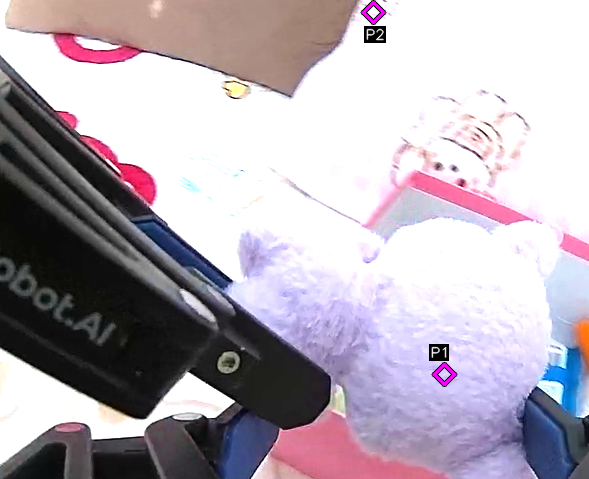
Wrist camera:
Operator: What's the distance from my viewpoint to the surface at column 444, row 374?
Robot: 11.4cm
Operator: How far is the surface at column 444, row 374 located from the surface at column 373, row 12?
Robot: 44.6cm
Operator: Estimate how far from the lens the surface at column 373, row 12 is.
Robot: 48.2cm
